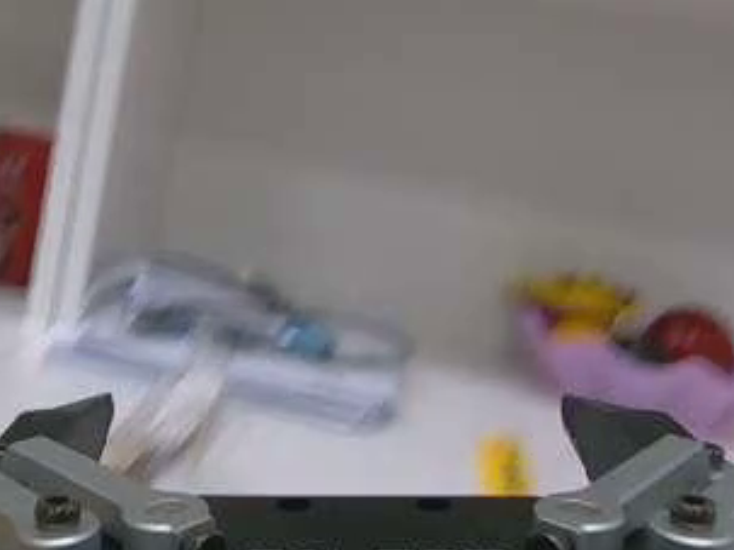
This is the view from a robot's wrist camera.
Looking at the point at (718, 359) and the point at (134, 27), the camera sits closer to the point at (134, 27).
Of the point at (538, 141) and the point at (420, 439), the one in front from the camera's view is the point at (420, 439).
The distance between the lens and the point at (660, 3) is 782 millimetres.
